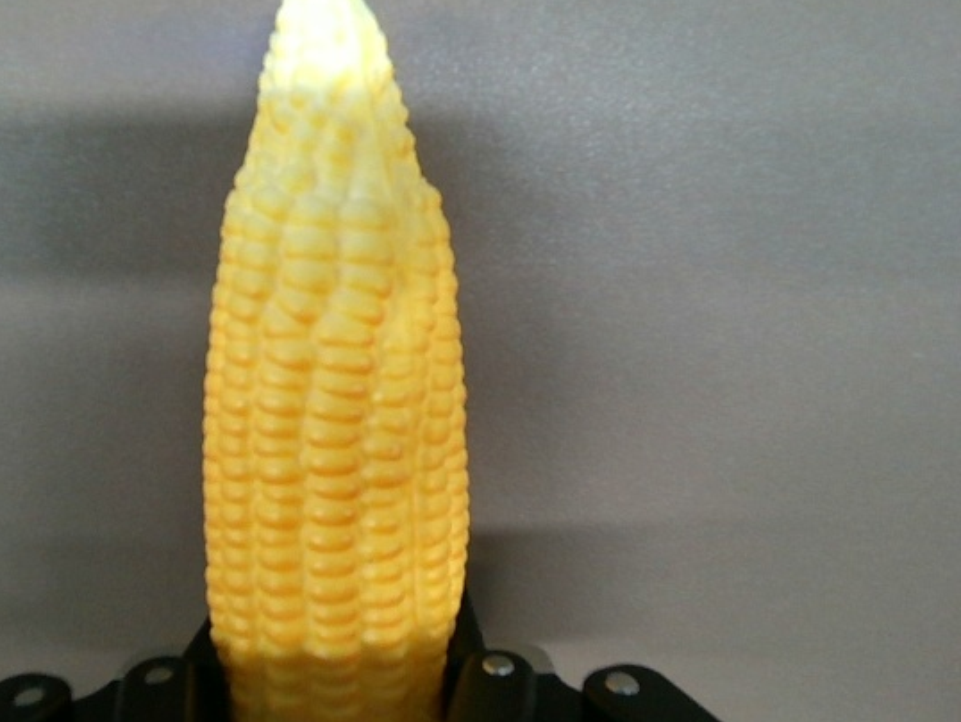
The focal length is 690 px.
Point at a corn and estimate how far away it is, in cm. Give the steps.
Position in the image: (336, 479)
Edges: (208, 374), (461, 374)
Size in pixels = 461 - 208 = 253 px
Real size ~ 4.2 cm
Distance from the camera = focal length * real size / size in pixels = 690 * 4.2 / 253 = 11.5 cm
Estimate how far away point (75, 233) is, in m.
0.131
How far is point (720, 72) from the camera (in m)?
0.124
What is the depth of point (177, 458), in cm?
14.4
